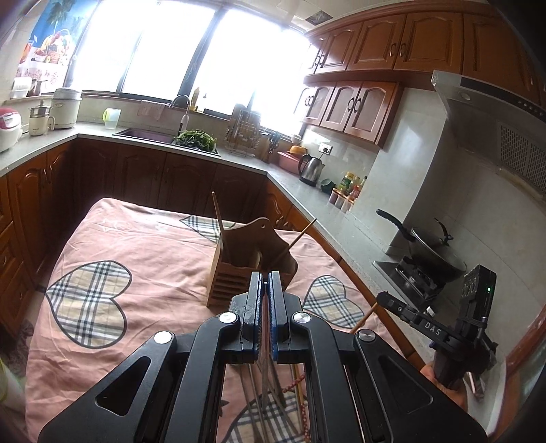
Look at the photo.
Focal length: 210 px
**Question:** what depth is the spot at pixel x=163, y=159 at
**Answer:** About 122.1 cm.

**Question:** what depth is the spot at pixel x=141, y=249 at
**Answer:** About 43.9 cm.

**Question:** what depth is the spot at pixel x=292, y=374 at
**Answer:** About 30.4 cm.

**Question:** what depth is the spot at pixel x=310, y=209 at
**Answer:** About 103.4 cm.

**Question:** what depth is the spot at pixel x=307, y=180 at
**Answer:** About 163.2 cm.

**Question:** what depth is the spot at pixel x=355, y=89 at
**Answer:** About 110.3 cm.

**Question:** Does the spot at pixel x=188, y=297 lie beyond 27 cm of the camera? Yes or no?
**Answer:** Yes.

